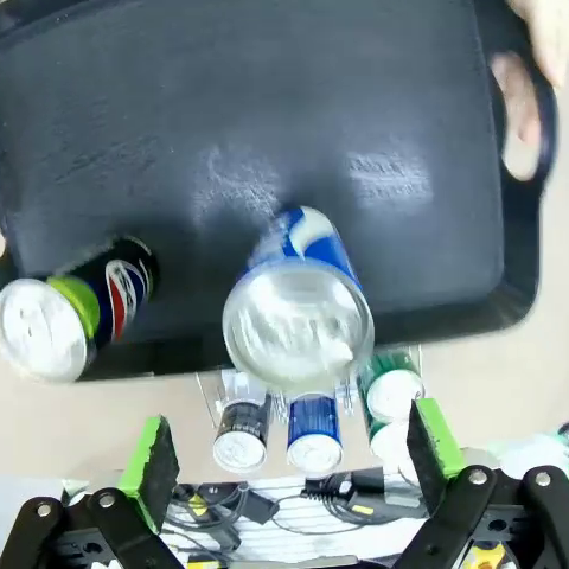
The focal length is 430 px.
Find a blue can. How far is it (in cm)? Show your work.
Location: (313, 451)
Opposite edges: (288, 435), (339, 435)
Apparent span = 339 - 288 = 51 px
Real span ≈ 4.7 cm
Depth = focal length · real span / apparent span = 430 · 4.7 / 51 = 39.6 cm
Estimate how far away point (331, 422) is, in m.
0.382
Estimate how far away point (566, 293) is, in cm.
44.0
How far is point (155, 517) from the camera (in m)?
0.107
